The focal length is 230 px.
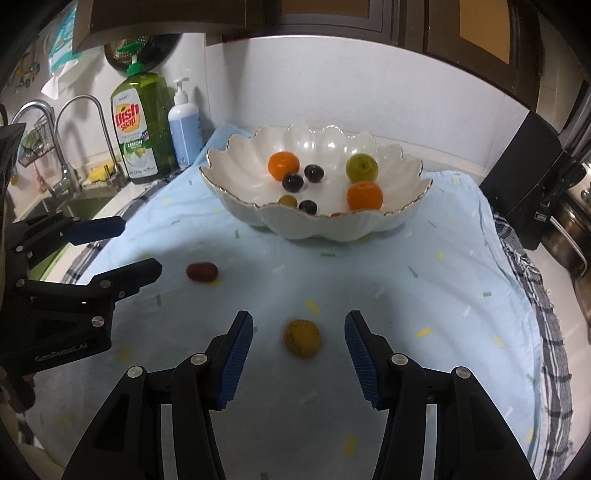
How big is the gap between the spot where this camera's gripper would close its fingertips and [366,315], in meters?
0.076

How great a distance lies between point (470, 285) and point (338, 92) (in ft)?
1.180

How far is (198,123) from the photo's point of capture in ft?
1.117

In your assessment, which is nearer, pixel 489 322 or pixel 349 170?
pixel 489 322

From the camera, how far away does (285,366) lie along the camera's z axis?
149mm

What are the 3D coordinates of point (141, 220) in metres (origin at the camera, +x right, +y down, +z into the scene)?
(-0.220, -0.047, 0.262)

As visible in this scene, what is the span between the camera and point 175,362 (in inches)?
5.64

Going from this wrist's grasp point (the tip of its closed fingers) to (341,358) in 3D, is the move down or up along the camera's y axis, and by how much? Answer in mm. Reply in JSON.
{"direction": "down", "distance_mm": 40}

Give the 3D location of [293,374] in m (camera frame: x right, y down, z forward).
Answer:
(-0.004, 0.085, 0.145)

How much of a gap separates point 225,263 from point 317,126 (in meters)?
0.311

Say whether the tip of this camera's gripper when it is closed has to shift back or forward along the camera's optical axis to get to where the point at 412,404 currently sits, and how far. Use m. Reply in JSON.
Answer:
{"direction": "back", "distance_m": 0.077}

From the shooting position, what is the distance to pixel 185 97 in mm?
298

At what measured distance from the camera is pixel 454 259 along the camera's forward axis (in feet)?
0.737

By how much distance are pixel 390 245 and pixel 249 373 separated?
0.192m

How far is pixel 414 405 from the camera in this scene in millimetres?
52

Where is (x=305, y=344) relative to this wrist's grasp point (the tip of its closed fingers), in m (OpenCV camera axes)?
(0.004, 0.025, 0.018)

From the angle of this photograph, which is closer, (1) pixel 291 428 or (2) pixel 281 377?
(1) pixel 291 428

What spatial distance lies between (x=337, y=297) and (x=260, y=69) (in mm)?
392

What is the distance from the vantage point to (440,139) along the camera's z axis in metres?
0.341

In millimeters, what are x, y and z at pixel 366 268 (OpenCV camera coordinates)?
(66, 15, 214)

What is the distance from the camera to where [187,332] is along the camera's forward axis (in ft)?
0.533

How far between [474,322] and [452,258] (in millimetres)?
88

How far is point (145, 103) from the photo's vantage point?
10.06 inches

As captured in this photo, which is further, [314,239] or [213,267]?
[314,239]

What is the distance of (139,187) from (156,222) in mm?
176

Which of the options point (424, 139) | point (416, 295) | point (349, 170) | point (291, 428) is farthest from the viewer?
point (424, 139)

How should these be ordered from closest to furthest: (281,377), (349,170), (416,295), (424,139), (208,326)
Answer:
(281,377) → (208,326) → (416,295) → (349,170) → (424,139)
